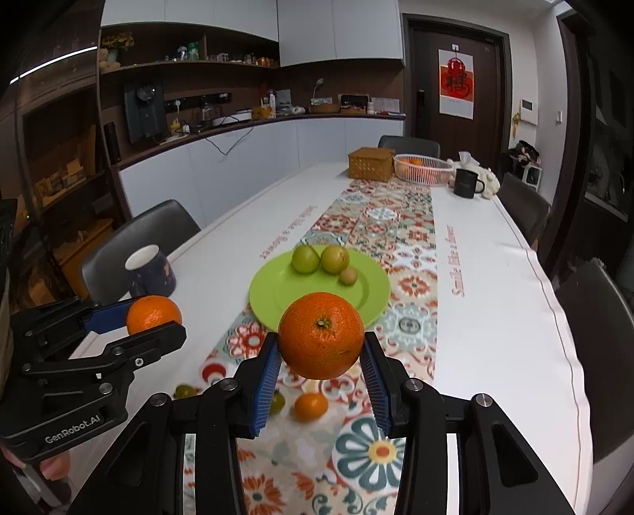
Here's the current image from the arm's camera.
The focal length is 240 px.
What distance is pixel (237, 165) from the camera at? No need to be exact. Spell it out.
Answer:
Fifty-one inches.
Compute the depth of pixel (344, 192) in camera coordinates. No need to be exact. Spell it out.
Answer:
Thirty inches.
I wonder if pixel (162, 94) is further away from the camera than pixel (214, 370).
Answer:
Yep.
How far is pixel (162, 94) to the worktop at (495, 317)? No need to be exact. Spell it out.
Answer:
Sixty-nine inches.
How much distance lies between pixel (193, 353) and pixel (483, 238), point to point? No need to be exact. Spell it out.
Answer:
Twenty-six inches.
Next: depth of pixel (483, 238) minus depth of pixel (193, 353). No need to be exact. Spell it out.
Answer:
Eight inches.
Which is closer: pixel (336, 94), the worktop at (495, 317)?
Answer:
The worktop at (495, 317).
